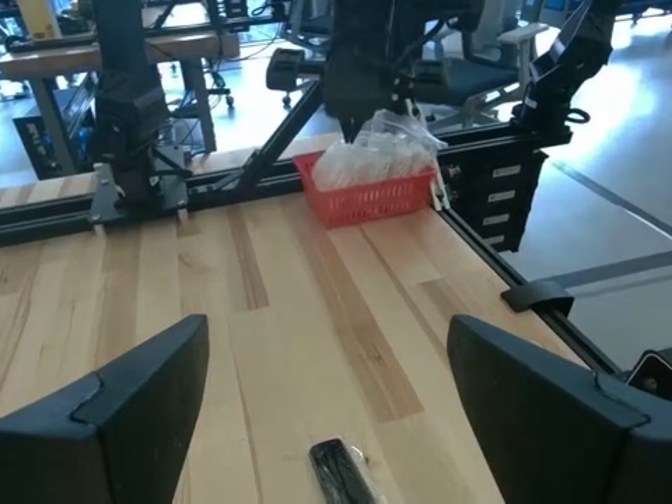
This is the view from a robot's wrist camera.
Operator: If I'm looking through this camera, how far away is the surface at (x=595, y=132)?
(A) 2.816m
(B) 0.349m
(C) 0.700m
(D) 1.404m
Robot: (A) 2.816m
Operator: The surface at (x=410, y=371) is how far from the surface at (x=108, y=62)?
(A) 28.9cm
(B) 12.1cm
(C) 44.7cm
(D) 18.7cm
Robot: (C) 44.7cm
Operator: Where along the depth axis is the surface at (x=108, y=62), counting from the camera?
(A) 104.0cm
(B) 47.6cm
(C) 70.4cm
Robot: (B) 47.6cm
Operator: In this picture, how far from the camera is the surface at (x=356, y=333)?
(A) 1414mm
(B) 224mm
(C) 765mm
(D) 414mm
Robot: (D) 414mm
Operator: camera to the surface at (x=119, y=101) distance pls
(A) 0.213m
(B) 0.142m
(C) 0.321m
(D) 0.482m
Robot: (D) 0.482m
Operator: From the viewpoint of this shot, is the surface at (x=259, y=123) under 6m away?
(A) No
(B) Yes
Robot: (B) Yes
